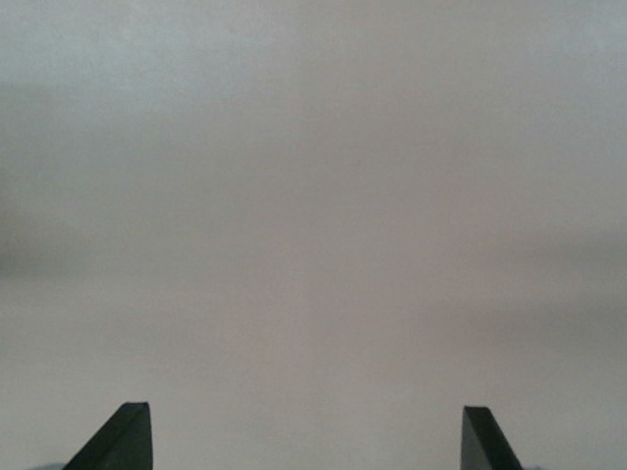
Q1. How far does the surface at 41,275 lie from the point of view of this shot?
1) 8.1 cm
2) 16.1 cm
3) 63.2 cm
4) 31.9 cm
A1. 3) 63.2 cm

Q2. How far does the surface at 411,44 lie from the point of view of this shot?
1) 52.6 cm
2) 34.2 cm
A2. 1) 52.6 cm

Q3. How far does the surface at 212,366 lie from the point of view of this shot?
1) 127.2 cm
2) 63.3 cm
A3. 2) 63.3 cm

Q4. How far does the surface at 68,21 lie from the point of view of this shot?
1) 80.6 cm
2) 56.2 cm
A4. 2) 56.2 cm

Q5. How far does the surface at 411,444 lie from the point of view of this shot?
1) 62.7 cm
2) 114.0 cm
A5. 1) 62.7 cm

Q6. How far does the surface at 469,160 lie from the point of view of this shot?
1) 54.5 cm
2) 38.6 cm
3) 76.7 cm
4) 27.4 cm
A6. 1) 54.5 cm

